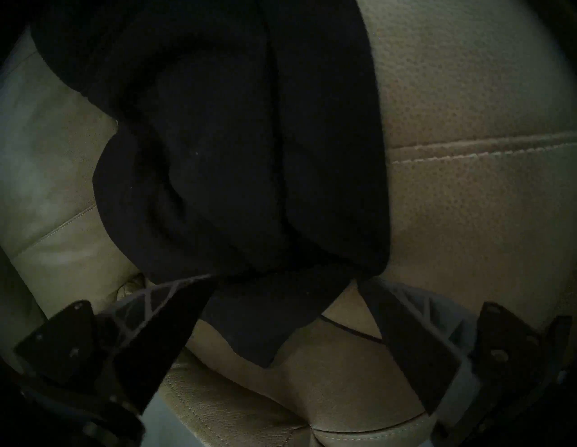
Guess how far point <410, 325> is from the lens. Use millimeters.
74 mm

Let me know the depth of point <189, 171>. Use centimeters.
9.8 cm

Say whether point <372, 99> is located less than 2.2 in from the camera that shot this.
no

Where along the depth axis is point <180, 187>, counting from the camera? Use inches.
4.3 in

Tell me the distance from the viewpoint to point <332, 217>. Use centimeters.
10.3 cm

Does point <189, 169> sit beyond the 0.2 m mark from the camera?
no

